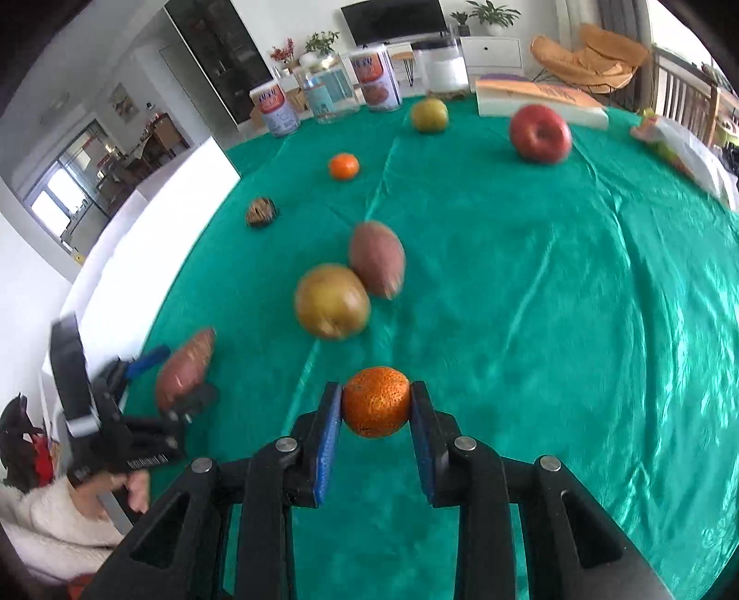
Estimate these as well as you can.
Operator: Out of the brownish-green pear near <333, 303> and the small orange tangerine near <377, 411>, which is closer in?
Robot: small orange tangerine
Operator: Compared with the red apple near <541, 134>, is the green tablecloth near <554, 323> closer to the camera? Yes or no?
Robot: yes
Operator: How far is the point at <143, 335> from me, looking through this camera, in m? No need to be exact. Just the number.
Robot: 0.29
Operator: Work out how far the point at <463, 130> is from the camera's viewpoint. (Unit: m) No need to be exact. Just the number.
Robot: 0.29
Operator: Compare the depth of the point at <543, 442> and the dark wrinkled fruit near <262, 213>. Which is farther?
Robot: dark wrinkled fruit near <262, 213>
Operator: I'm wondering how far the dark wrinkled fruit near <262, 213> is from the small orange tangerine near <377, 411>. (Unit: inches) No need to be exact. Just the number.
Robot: 11
